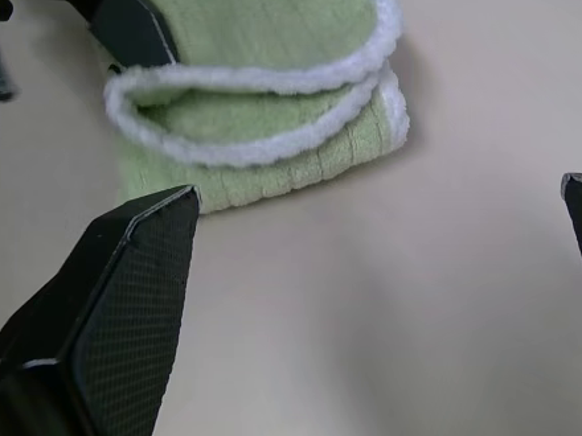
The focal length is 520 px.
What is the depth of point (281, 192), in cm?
20.6
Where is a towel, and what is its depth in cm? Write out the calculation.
Location: (279, 95)
Endpoints: (105, 87), (399, 31)
Size in pixels = √((399 - 105)² + (87 - 31)²) = 299 px
Physical size ≈ 11.7 cm
Distance = focal length · physical size / size in pixels = 520 · 11.7 / 299 = 20.3 cm
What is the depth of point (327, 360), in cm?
17.5
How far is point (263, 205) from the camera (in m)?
0.21
